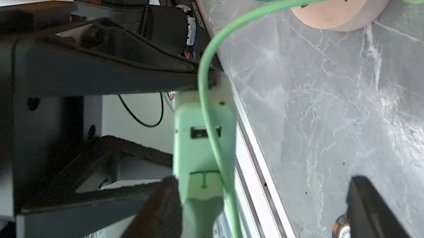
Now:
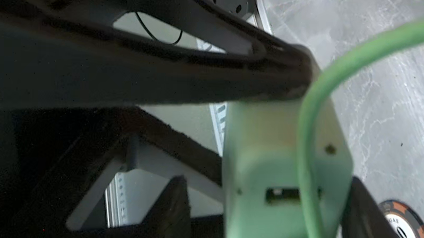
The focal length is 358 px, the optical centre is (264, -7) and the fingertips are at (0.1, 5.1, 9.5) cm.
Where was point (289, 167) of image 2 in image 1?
[200, 114]
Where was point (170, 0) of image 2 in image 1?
[140, 50]
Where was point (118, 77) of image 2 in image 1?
[113, 77]
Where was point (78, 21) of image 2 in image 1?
[94, 53]
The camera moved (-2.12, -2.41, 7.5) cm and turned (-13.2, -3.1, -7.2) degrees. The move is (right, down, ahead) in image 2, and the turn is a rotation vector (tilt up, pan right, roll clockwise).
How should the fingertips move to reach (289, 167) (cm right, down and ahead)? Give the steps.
Match in image 1: (200, 114)
Lens distortion: small
With the camera's turn undone = (200, 114) rotated by (13.2, 3.1, 7.2) degrees = (214, 20)
Shift in y = 20 - 167 = -147 px
Pixels from centre = 20 - (-7) = 27 px
Depth = (focal length * move down - pixels from centre * move ahead) / shift = (358 * (-2.41) - 27 * 7.5) / (-147) = (-862.78 - 202.5) / (-147) = -1065.28 / (-147) = 7.2 cm
Right of the camera ~ 0.5 cm
Down from the camera ~ 3.3 cm
Offset = (right, down, depth) - fingertips = (0.5, 3.3, 7.2) - (0.1, 5.1, 9.5) = (0.4, -1.8, -2.3) cm
If I closed now, would that point be between the fingertips? no
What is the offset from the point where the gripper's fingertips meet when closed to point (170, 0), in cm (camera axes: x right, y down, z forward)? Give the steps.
Match in image 1: (140, 50)
Lens distortion: small, but non-square pixels can throw off triangulation
Depth by eye ~ 11.0 cm
Right of the camera = (x - centre x) * depth / focal length = (170 - 264) * 11.0 / 358 = -2.9 cm
Down from the camera = (y - centre y) * depth / focal length = (0 - (-7)) * 11.0 / 358 = 0.2 cm
Offset = (right, down, depth) - fingertips = (-2.9, 0.2, 11.0) - (0.1, 5.1, 9.5) = (-3.0, -4.9, 1.5) cm
If I closed now, would that point be between the fingertips? no
